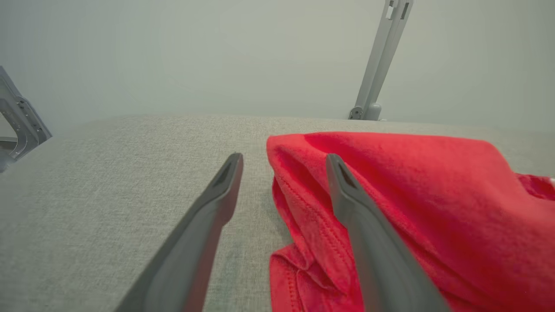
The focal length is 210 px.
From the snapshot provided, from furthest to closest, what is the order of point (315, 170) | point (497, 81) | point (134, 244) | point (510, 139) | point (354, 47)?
point (497, 81)
point (354, 47)
point (510, 139)
point (134, 244)
point (315, 170)

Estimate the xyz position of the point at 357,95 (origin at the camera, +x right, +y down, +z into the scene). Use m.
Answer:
(0.226, -0.152, 0.592)

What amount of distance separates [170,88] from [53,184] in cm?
43.1

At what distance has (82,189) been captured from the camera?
18.6cm

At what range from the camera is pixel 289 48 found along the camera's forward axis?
510mm

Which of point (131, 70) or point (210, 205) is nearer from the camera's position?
point (210, 205)

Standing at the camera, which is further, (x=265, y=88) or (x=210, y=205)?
(x=265, y=88)

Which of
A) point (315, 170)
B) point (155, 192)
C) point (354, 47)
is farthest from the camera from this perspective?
point (354, 47)

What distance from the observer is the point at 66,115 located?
24.05 inches

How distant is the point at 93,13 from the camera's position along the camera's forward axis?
0.450 meters

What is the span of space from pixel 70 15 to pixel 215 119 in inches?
19.20

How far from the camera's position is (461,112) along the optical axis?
64.1 centimetres

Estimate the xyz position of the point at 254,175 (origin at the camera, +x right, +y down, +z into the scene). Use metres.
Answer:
(-0.022, 0.025, 0.204)

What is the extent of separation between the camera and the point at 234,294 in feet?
0.418

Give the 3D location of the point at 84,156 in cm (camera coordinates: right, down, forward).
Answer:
(-21.0, 0.7, 22.4)

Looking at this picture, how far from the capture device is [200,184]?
7.61 inches

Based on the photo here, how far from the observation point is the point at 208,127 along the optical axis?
0.277 metres

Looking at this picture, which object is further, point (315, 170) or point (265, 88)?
point (265, 88)

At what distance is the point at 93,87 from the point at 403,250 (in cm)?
75.9

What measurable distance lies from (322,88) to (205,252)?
56.8 centimetres

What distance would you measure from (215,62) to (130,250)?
482 millimetres

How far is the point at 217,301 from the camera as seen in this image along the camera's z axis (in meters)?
0.124

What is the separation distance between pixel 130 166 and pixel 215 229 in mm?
186
